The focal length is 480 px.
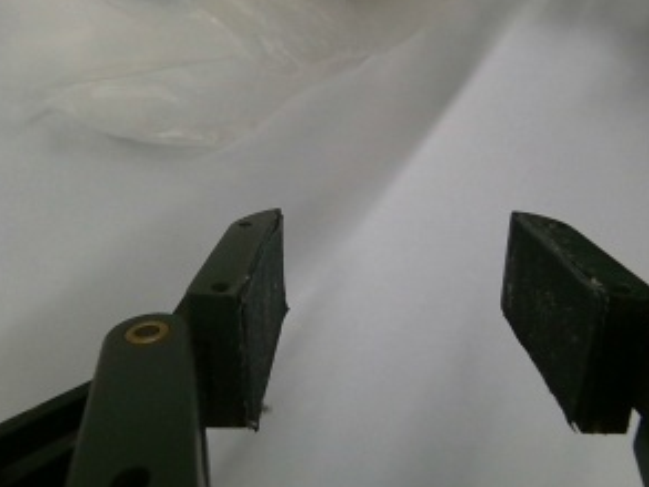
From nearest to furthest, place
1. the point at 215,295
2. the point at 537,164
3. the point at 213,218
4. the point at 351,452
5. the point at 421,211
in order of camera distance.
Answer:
the point at 215,295 < the point at 351,452 < the point at 213,218 < the point at 421,211 < the point at 537,164

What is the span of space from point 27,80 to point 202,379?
0.481 feet

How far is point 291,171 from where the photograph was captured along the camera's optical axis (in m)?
0.18

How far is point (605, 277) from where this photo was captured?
75mm

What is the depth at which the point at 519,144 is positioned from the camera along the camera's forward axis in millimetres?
218

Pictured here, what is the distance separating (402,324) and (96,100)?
13.2 centimetres

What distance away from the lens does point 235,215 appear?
167 mm

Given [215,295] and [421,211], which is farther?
[421,211]

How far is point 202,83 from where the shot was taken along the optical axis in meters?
0.19

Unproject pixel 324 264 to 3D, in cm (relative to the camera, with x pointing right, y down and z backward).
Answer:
(0.0, 0.7, -16.7)

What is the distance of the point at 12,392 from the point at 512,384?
5.94 inches

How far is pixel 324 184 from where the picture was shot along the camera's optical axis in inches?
7.14

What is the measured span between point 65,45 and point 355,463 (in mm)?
176

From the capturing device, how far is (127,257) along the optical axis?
15.1 cm

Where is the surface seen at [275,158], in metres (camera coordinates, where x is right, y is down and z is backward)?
(-0.018, -0.032, -0.181)

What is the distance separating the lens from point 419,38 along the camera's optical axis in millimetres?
235

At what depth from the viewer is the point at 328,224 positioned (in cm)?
17.4

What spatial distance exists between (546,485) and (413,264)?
8.4cm

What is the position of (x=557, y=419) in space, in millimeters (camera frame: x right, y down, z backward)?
(80, 61, -161)

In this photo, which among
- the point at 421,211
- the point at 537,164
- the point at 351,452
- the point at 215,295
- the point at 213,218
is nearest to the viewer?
the point at 215,295

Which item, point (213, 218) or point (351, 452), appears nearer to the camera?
point (351, 452)

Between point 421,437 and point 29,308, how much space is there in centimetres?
12.1

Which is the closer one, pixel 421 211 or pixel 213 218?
pixel 213 218
